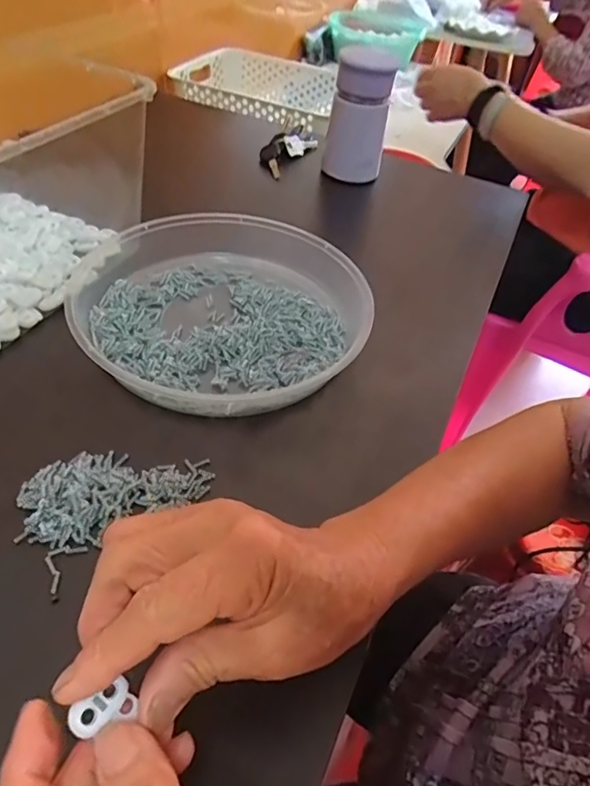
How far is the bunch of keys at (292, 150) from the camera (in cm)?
68.6
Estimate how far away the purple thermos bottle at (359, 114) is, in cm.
62.8
